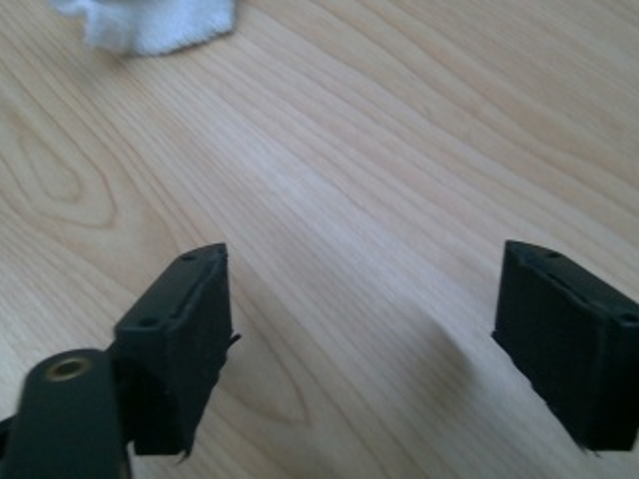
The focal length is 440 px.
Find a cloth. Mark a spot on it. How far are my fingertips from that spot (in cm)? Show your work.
Where the fingertips would meet: pixel (361, 264), depth ≈ 11.2 cm
Cloth: pixel (152, 24), depth ≈ 15.9 cm
Ahead = object depth - fingertip depth = 15.9 - 11.2 = 4.7 cm
Right of the fingertips ≈ -7.3 cm
Down from the fingertips ≈ -8.6 cm
Total distance = √(ahead² + right² + down²) = √(4.7² + (-7.3)² + (-8.6)²) = 12.2 cm
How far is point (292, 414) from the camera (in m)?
0.10
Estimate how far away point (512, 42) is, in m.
0.17
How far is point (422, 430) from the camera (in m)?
0.11
